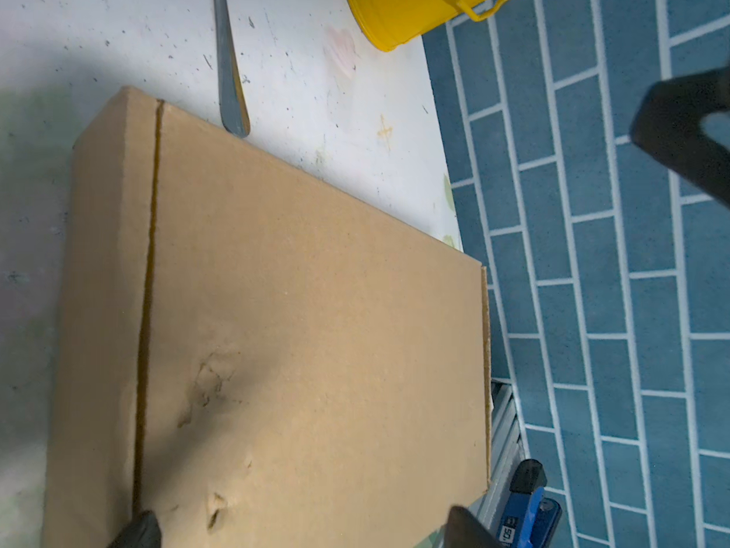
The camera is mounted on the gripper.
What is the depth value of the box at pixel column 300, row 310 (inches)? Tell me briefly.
Roughly 5.8 in from the viewpoint.
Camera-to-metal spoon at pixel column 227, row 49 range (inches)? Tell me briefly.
It's 7.8 in away.
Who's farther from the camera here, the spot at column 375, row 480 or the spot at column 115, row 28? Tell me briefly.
I think the spot at column 375, row 480.
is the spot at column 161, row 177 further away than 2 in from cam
yes
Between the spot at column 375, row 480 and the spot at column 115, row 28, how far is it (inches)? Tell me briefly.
I'd say 8.5 in.
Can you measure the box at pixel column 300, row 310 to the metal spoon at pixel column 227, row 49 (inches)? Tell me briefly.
About 5.4 in apart.
